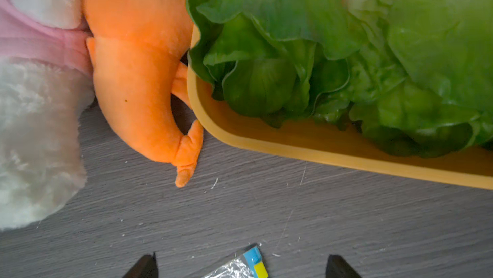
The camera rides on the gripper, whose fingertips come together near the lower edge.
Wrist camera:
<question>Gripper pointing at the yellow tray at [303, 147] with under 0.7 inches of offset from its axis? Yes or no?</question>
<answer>No.</answer>
